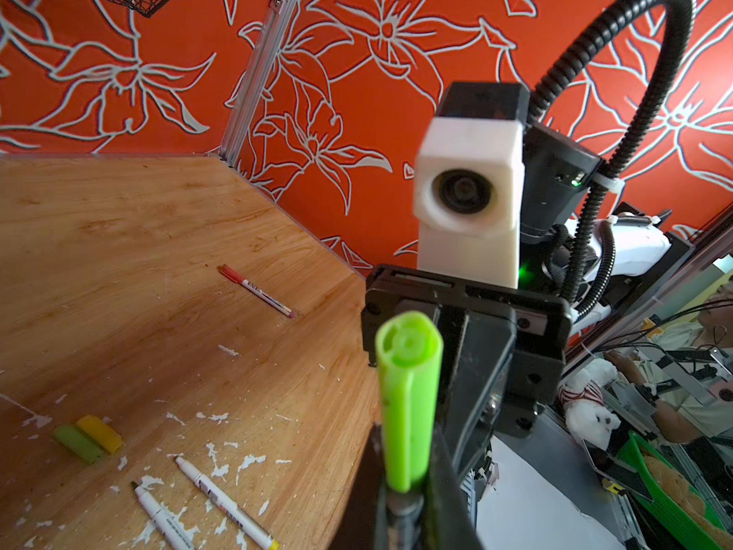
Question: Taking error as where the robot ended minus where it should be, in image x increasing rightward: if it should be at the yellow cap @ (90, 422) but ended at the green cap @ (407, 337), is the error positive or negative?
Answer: positive

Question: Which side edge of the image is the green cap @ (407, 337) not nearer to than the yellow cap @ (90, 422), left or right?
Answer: left

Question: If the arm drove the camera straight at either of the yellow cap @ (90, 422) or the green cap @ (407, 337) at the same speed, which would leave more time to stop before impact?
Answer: the yellow cap

